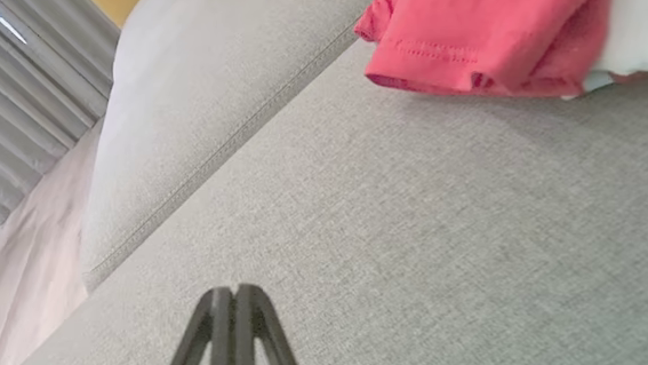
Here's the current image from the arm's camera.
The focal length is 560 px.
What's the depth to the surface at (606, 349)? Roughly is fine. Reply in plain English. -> I'd estimate 6 in.
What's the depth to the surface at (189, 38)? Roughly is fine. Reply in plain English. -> I'd estimate 37 in.
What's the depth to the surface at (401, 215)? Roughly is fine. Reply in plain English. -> I'd estimate 10 in.
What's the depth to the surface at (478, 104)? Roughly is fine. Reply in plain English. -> I'd estimate 10 in.
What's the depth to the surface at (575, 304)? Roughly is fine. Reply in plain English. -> I'd estimate 7 in.
